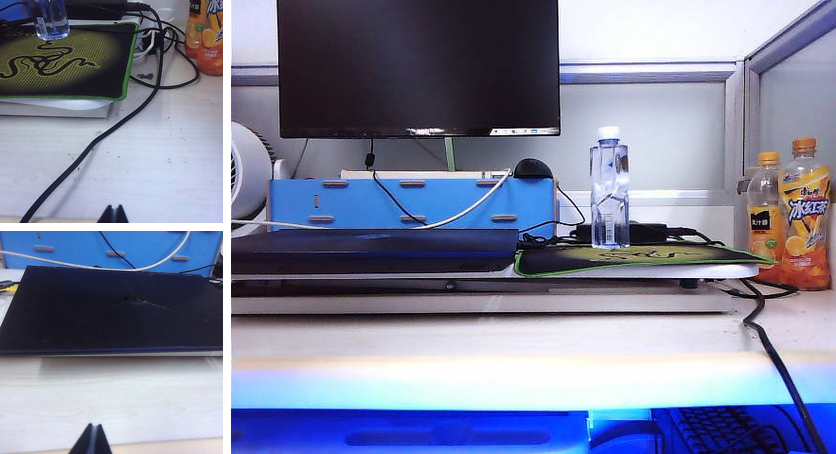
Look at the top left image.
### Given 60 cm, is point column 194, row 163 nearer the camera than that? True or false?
True

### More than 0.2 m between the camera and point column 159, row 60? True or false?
True

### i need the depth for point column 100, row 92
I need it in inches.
Its depth is about 11.3 in.

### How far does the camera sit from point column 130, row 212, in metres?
The depth is 0.234 m.

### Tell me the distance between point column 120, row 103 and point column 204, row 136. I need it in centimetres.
I get 13.6 cm.

